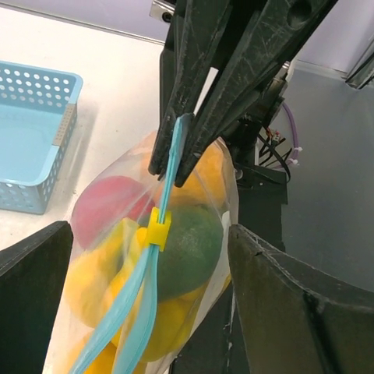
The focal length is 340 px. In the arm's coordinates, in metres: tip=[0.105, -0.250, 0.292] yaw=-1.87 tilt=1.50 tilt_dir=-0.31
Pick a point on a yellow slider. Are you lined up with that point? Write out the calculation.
Yellow slider: pixel (158, 228)
Where the gripper would land if lowered vertically: (148, 229)
Gap right in the picture: about 0.003 m
Gap up in the picture: about -0.004 m
Picture right, in the arm's axes = (cos(yaw), sin(yaw)) = (cos(-1.87), sin(-1.87)) = (-0.295, -0.956)
Picture up, in the arm's axes = (-sin(yaw), cos(yaw)) = (0.956, -0.295)
Move = gap right * picture right + gap up * picture up = 0.003 * (-0.295, -0.956) + (-0.004) * (0.956, -0.295) = (-0.005, -0.002) m
New position = tip + move = (0.105, -0.250) + (-0.005, -0.002) = (0.100, -0.252) m
Length of the move = sqrt((-0.005)^2 + (-0.002)^2) = 0.005 m
Lined up (within 0.02 m)? 0.005 < 0.02, so yes
